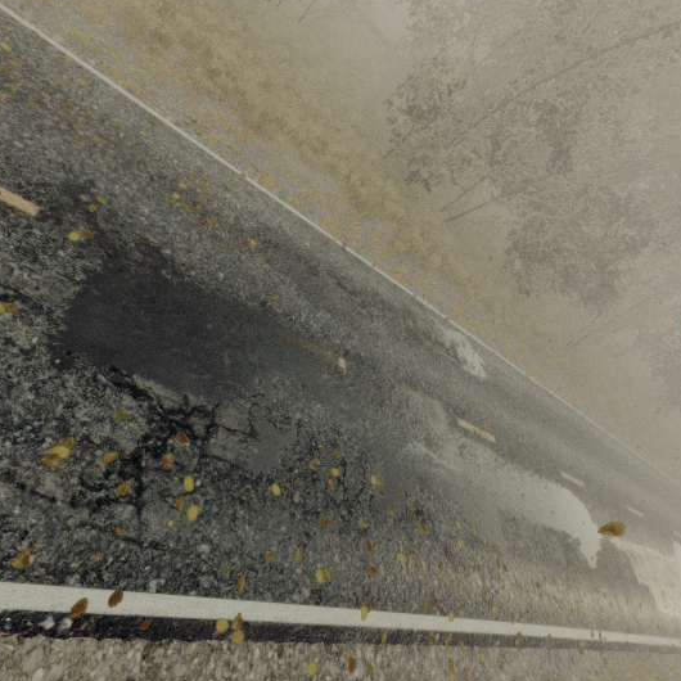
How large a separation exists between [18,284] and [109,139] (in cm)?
310

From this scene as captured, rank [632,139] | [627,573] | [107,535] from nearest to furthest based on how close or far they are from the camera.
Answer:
[107,535] < [627,573] < [632,139]

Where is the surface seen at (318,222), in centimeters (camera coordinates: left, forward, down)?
(56, 973, -286)

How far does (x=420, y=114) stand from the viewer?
13983mm

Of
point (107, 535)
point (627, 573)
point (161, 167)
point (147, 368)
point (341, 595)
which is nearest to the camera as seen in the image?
point (107, 535)

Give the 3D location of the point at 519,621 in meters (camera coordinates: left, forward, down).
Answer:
(-3.12, 7.73, 4.89)

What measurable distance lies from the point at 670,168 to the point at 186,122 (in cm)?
1901

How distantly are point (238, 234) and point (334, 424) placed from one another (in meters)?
3.62

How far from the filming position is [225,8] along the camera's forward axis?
12.0 m

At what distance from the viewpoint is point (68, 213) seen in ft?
15.8

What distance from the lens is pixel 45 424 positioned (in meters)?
3.75

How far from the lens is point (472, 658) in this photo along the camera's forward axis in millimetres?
6643

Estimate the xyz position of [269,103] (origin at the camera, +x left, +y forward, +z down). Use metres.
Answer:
(1.79, 9.82, -5.93)

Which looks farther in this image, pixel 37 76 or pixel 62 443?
pixel 37 76

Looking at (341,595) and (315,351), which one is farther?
(315,351)

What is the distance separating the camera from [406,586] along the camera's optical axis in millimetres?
6152

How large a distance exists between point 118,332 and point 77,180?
2264mm

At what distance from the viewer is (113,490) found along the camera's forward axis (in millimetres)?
3949

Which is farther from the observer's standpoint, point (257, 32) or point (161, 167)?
point (257, 32)

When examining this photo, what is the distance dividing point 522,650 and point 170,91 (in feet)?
40.6

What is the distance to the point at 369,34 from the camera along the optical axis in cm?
2624

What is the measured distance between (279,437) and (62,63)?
22.0 ft

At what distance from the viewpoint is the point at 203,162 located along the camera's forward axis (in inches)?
290
